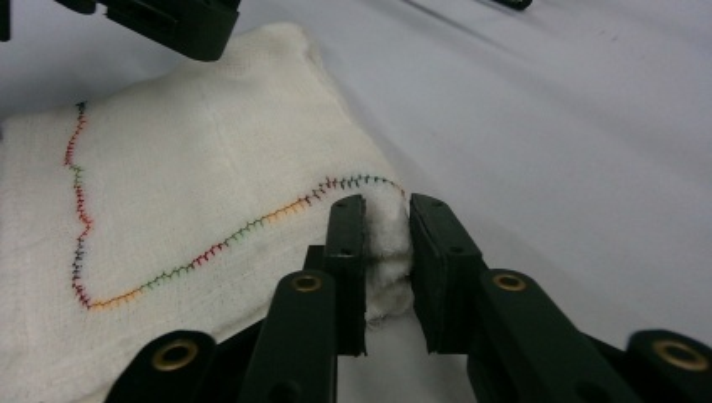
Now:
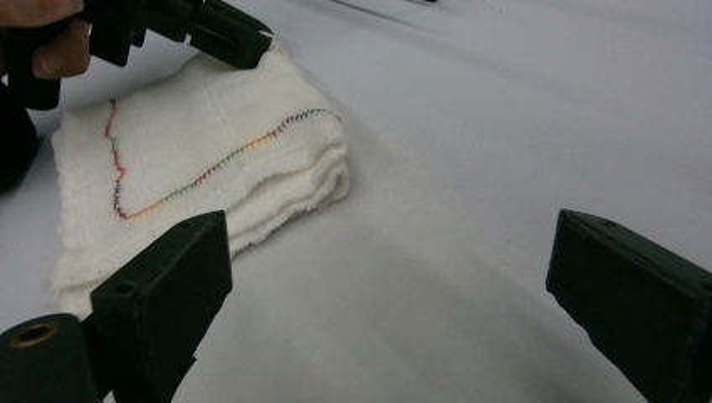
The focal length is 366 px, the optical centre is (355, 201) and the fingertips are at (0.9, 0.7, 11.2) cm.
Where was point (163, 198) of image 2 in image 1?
[144, 284]
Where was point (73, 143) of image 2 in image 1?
[18, 166]
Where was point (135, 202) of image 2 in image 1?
[103, 282]
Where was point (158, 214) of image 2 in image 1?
[136, 309]
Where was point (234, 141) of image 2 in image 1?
[249, 205]
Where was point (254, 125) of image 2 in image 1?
[279, 182]
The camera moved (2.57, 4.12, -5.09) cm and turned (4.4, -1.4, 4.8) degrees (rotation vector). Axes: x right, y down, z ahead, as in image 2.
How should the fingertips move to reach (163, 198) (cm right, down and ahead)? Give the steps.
In image 1: (144, 284)
Lens distortion: small
Corrected for the turn = (144, 284) rotated by (-4.4, 1.4, -4.8) degrees = (160, 330)
Shift in y = 330 - 198 = 132 px
Pixels from centre = 330 - 201 = 129 px
Depth = (focal length * move down - pixels from centre * move ahead) / shift = (366 * 4.12 - 129 * (-5.09)) / 132 = (1507.92 - (-656.61)) / 132 = 2164.53 / 132 = 16.4 cm
Right of the camera = (x - centre x) * depth / focal length = (163 - 355) * 16.4 / 366 = -8.6 cm
Down from the camera = (y - centre y) * depth / focal length = (198 - 201) * 16.4 / 366 = -0.1 cm
From the fingertips = (right, down, depth) - fingertips = (-8.6, -0.1, 16.4) - (0.9, 0.7, 11.2) = (-9.5, -0.8, 5.2) cm
If I closed now, would that point be between the fingertips? no
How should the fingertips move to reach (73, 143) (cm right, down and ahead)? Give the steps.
In image 1: (18, 166)
Lens distortion: small
Corrected for the turn = (18, 166) rotated by (-4.4, 1.4, -4.8) degrees = (34, 222)
Shift in y = 222 - 143 = 79 px
Pixels from centre = 222 - 201 = 21 px
Depth = (focal length * move down - pixels from centre * move ahead) / shift = (366 * 4.12 - 21 * (-5.09)) / 79 = (1507.92 - (-106.89)) / 79 = 1614.81 / 79 = 20.4 cm
Right of the camera ≈ -15.9 cm
Down from the camera ≈ -3.3 cm
From the fingertips = (right, down, depth) - fingertips = (-15.9, -3.3, 20.4) - (0.9, 0.7, 11.2) = (-16.8, -4.0, 9.2) cm
If I closed now, would that point be between the fingertips? no
